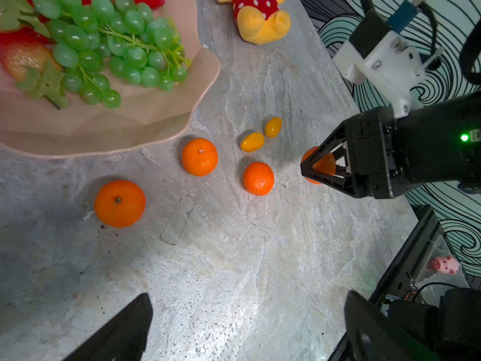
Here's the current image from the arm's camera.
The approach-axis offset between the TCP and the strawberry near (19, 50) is 14 centimeters.
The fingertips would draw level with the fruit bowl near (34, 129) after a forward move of 11 centimeters.
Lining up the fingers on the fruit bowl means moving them 17 centimeters to the left and 5 centimeters up.
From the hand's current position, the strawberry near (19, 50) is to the left.
